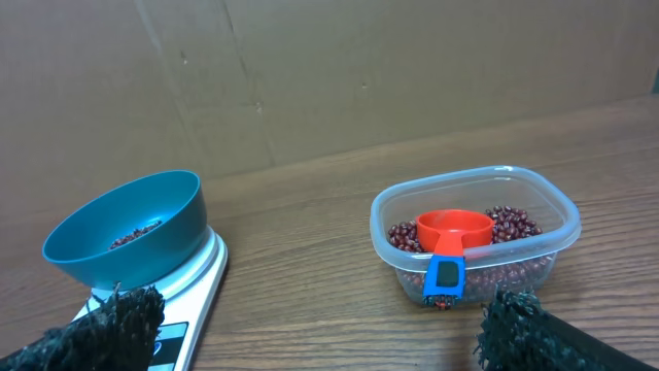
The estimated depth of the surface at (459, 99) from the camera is 57.3 cm.
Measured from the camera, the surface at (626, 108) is 52.6 cm away.
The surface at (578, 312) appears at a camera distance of 25.8 cm.
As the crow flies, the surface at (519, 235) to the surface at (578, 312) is 7.0 cm.
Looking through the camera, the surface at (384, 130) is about 60.6 cm away.
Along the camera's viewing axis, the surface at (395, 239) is 32.5 cm out.
